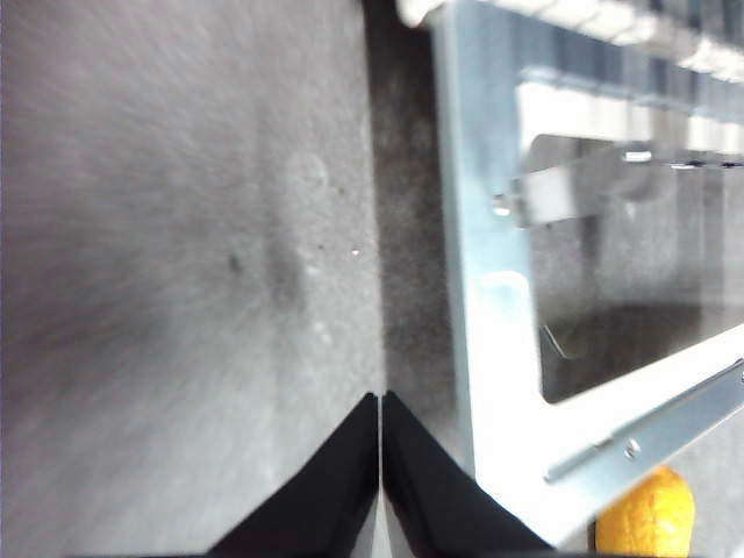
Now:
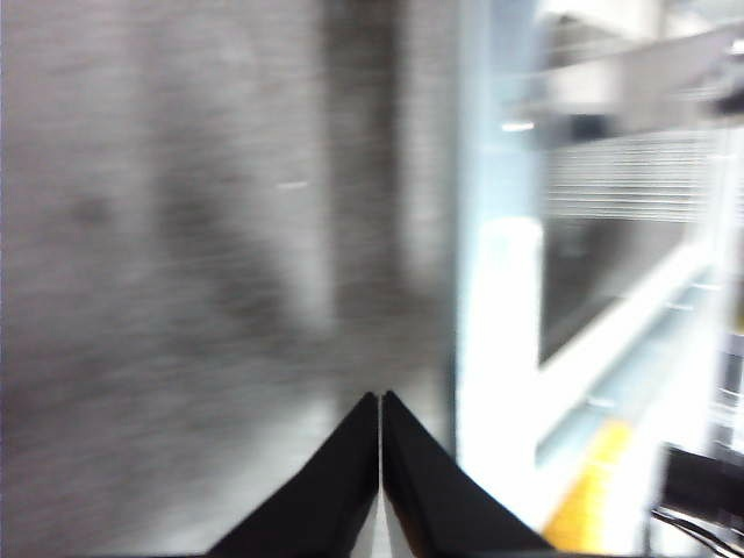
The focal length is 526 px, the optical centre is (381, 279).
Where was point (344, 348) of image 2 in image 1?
[394, 375]
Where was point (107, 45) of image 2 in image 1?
[245, 172]
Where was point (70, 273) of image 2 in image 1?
[216, 301]
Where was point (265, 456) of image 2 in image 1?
hidden
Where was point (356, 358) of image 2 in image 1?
[404, 385]
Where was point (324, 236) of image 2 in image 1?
[378, 290]
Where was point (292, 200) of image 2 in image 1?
[355, 263]
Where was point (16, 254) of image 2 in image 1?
[190, 287]
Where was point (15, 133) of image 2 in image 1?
[195, 220]
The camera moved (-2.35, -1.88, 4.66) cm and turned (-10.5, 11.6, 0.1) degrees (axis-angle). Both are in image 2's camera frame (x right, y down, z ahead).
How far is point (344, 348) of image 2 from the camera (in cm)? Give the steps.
In image 1: (394, 375)
Lens distortion: small
Without the rotation = (394, 375) rotated by (10.5, -11.6, -0.1) degrees = (287, 278)
Parallax in y = 278 - 348 = -70 px
Pixels from centre = 278 - 279 = -1 px
Depth = (focal length * move down - pixels from centre * move ahead) / parallax = (526 * (-1.88) - (-1) * 4.66) / (-70) = (-988.88 - (-4.66)) / (-70) = -984.22 / (-70) = 14.1 cm
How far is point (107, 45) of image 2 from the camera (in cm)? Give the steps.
In image 1: (245, 172)
Lens distortion: small
Without the rotation = (245, 172) rotated by (10.5, -11.6, -0.1) degrees = (110, 53)
Parallax in y = 53 - 45 = 8 px, too small to triangulate
Depth by eye ~ 8.6 cm
